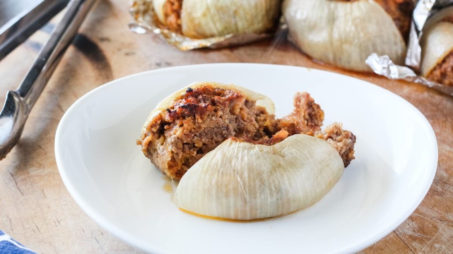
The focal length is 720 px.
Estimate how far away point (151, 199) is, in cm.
41.7
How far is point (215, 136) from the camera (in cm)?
42.8
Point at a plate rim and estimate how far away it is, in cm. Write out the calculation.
Position in the image: (157, 250)
Edge pixels: (56, 160), (437, 157)
Size in the image = √((437 − 56)² + (160 − 157)²) = 381 px
True size ≈ 20.0 cm
Distance from the camera = focal length × true size ÷ size in the image = 720 × 20.0 ÷ 381 = 37.8 cm
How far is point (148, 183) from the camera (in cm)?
43.1
